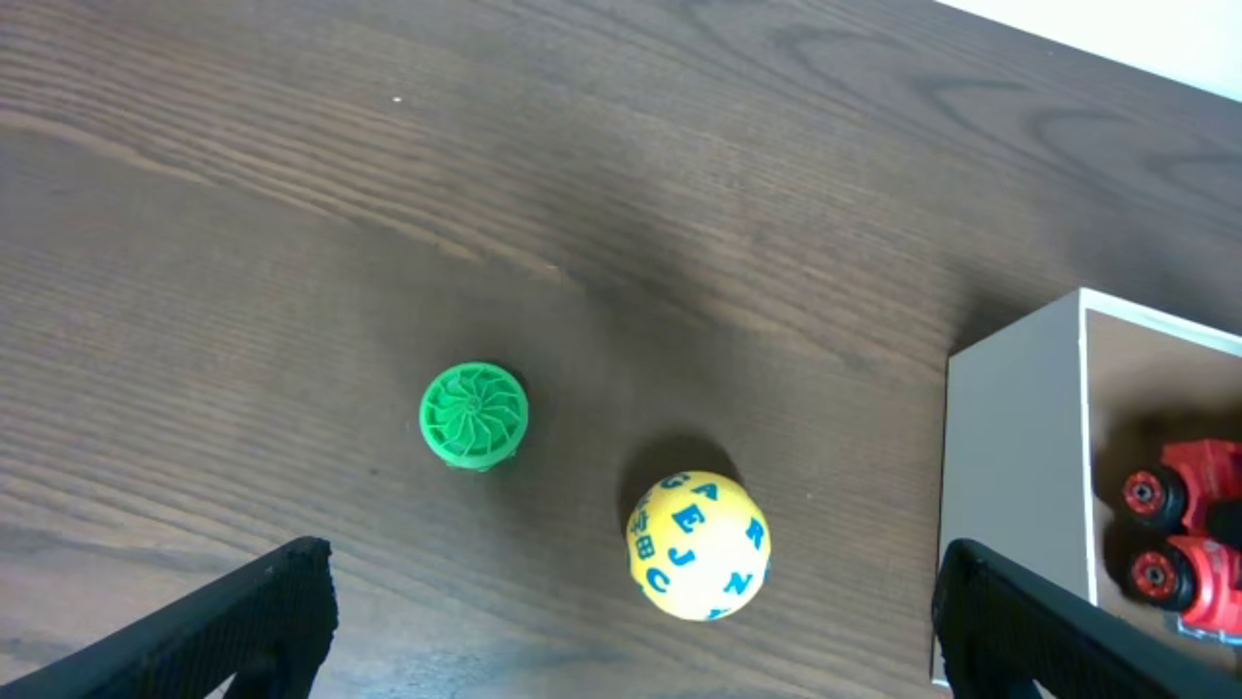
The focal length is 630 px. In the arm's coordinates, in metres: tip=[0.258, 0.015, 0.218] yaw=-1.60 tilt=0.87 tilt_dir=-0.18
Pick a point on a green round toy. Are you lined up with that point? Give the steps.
Green round toy: at (472, 416)
Where the gripper would land if lowered vertically: (535, 600)
Gap right in the picture ≈ -0.037 m
Gap up in the picture ≈ 0.081 m
Picture right, in the arm's axes = (cos(yaw), sin(yaw)) = (cos(-1.60), sin(-1.60)) = (-0.029, -1.000)
Picture up, in the arm's axes = (-sin(yaw), cos(yaw)) = (1.000, -0.029)
Move = gap right × picture right + gap up × picture up = -0.037 × (-0.029, -1.000) + 0.081 × (1.000, -0.029) = (0.082, 0.035) m
Goal = tip + move = (0.258, 0.015) + (0.082, 0.035) = (0.340, 0.050) m
Distance to move = √(0.082² + 0.035²) = 0.089 m
Lined up (within 0.02 m)? 0.089 ≥ 0.02, so no
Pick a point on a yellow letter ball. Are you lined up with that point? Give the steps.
Yellow letter ball: at (701, 544)
Where the gripper would land if lowered vertically: (535, 600)
Gap right in the picture ≈ 0.063 m
Gap up in the picture ≈ 0.022 m
Picture right, in the arm's axes = (cos(yaw), sin(yaw)) = (cos(-1.60), sin(-1.60)) = (-0.029, -1.000)
Picture up, in the arm's axes = (-sin(yaw), cos(yaw)) = (1.000, -0.029)
Move = gap right × picture right + gap up × picture up = 0.063 × (-0.029, -1.000) + 0.022 × (1.000, -0.029) = (0.020, -0.064) m
Goal = tip + move = (0.258, 0.015) + (0.020, -0.064) = (0.278, -0.049) m
Distance to move = √(0.020² + (-0.064)²) = 0.067 m
Lined up (within 0.02 m)? 0.067 ≥ 0.02, so no
